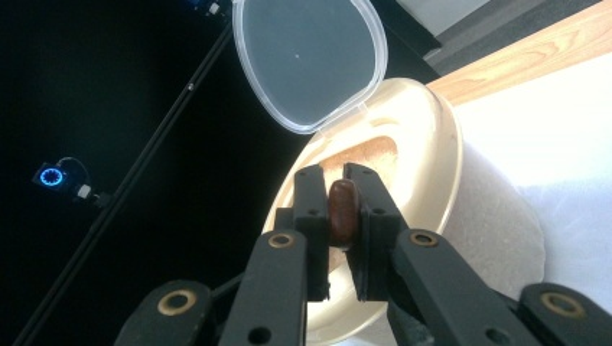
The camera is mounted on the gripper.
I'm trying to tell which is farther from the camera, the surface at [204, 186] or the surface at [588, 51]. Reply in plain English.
The surface at [204, 186], by depth.
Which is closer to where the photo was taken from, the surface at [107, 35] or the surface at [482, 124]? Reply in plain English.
The surface at [482, 124] is closer.
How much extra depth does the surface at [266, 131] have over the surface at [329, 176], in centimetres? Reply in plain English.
My estimate is 107.8 cm.
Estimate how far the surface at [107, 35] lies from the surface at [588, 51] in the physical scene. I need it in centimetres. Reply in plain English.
Approximately 134.8 cm.
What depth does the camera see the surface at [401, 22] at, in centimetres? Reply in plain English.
Around 182.7 cm.
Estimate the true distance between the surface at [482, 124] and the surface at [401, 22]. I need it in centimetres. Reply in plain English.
About 173.1 cm apart.
